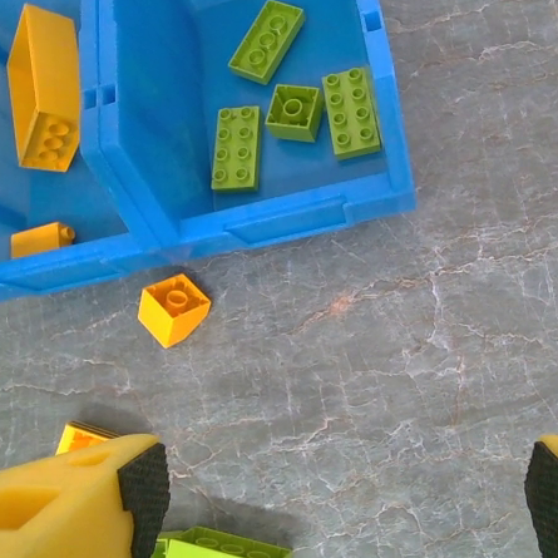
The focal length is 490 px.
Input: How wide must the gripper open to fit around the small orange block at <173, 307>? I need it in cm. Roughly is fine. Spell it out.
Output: four centimetres
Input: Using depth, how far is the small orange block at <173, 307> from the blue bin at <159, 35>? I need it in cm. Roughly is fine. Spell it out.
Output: eighteen centimetres
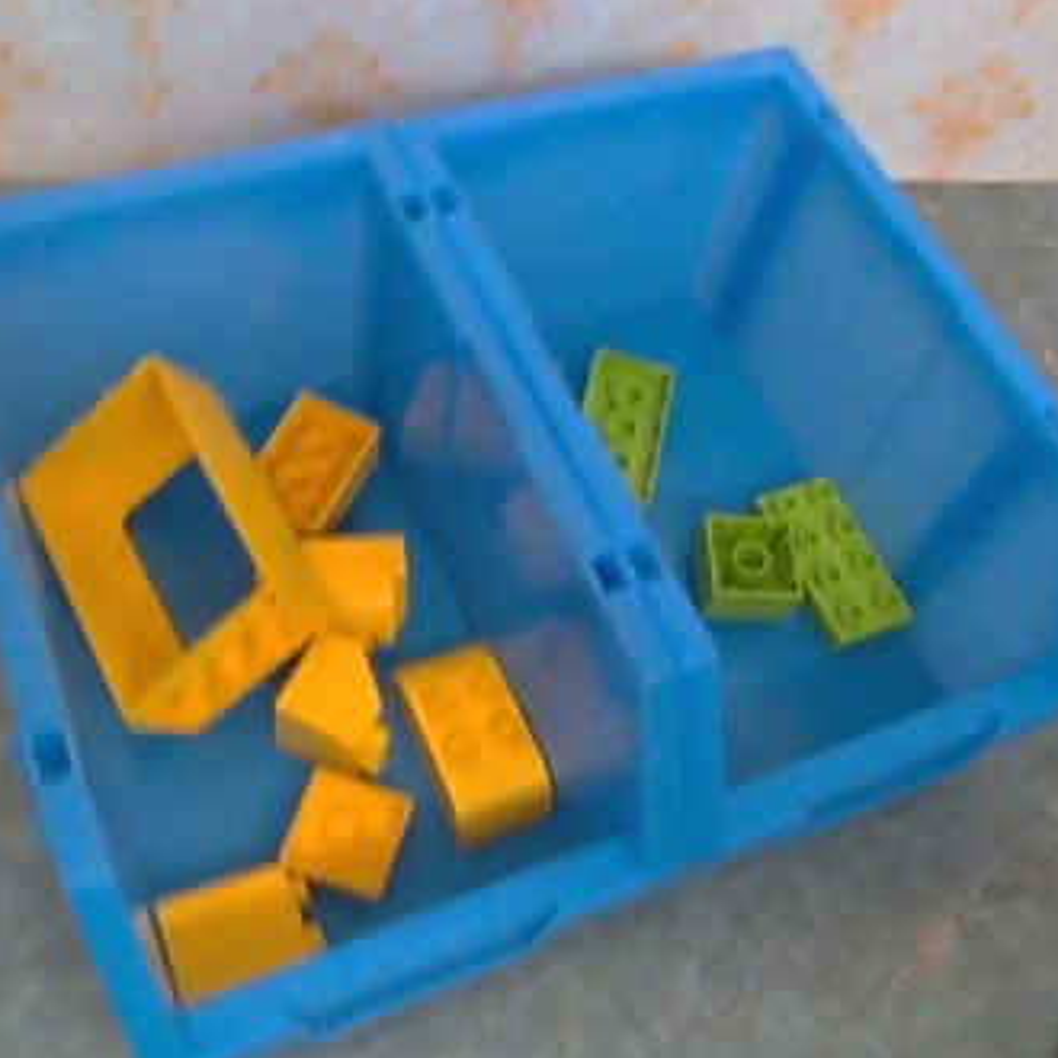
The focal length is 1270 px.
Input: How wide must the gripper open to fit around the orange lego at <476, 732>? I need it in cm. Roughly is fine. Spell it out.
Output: three centimetres
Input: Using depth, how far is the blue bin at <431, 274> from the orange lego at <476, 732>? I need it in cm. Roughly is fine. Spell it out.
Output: fourteen centimetres
